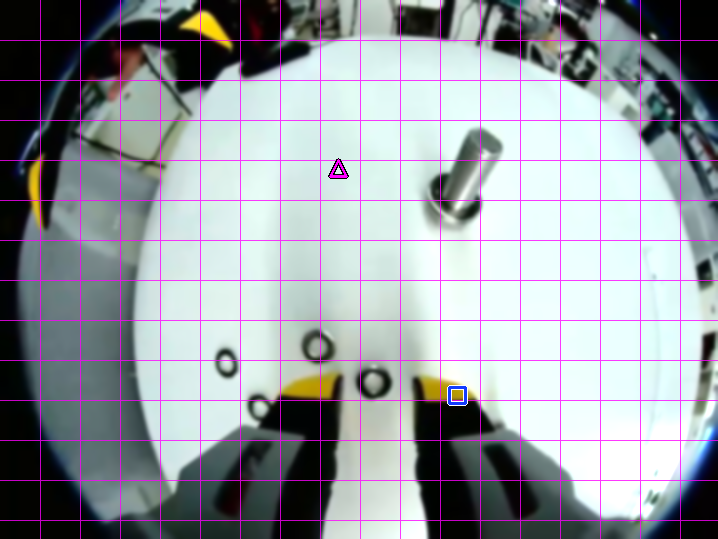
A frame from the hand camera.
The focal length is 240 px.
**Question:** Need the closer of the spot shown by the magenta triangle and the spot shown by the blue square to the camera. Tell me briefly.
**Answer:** The spot shown by the blue square, it seems.

